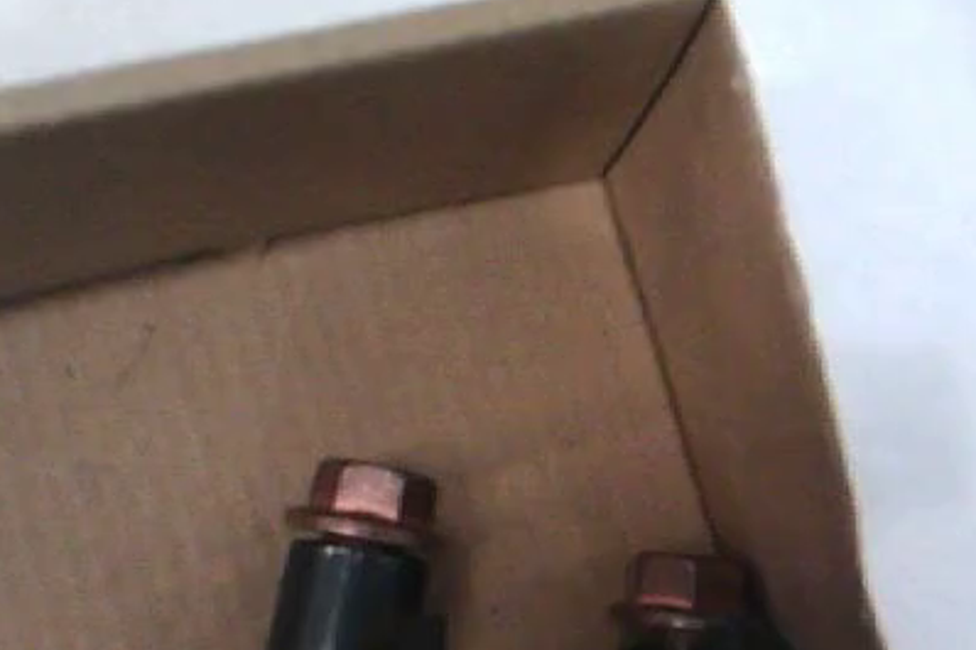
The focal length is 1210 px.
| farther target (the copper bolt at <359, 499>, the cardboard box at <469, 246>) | cardboard box |
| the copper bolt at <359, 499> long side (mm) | 16 |
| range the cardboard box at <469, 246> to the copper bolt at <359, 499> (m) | 0.05 |
